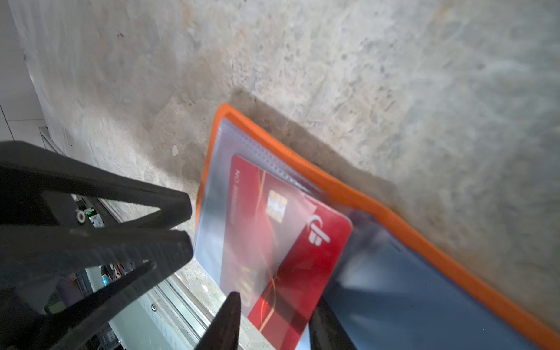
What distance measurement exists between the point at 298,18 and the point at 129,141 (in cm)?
17.7

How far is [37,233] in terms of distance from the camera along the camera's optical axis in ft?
0.189

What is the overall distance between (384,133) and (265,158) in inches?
1.67

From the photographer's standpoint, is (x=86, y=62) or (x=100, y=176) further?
(x=86, y=62)

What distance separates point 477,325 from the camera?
61 mm

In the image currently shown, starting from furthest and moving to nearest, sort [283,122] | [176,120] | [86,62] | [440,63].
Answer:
[86,62] → [176,120] → [283,122] → [440,63]

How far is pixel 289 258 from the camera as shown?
0.079m

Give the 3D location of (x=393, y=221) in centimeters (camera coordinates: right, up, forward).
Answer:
(3.9, -1.5, 7.1)

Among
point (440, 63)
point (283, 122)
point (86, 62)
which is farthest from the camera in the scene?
point (86, 62)

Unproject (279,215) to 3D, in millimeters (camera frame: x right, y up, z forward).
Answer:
(0, -15, 78)

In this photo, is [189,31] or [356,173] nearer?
[356,173]

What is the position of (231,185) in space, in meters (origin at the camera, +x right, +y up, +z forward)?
(-0.023, -0.005, 0.093)

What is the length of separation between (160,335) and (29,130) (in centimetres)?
46.9

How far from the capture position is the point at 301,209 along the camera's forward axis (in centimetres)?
7.2

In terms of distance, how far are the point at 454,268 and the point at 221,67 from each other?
0.384 ft

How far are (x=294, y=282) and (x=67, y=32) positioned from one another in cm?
28.9

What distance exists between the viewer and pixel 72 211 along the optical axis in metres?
0.100

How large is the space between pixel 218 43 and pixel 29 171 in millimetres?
92

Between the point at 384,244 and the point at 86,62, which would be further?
the point at 86,62

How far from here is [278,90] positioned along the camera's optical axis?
0.085m

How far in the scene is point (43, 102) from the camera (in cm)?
32.7

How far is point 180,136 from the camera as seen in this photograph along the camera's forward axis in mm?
133

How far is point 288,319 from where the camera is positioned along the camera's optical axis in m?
0.085
